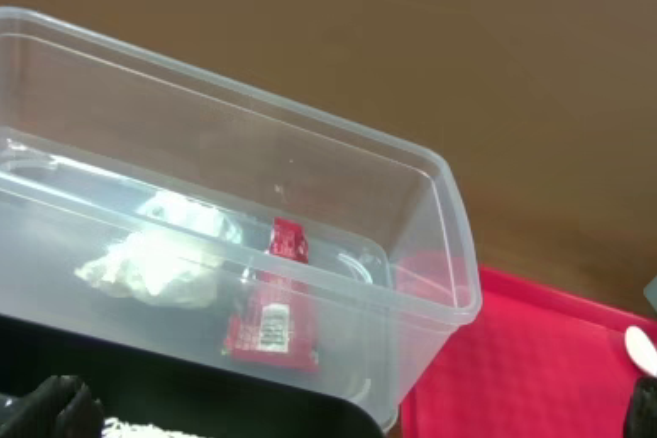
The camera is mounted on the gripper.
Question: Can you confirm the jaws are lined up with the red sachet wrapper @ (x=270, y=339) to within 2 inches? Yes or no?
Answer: No.

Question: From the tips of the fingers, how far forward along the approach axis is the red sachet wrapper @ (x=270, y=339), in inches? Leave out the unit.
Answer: 5.4

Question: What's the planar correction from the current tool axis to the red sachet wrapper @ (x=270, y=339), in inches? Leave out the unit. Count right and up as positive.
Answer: [-1.7, -3.8]

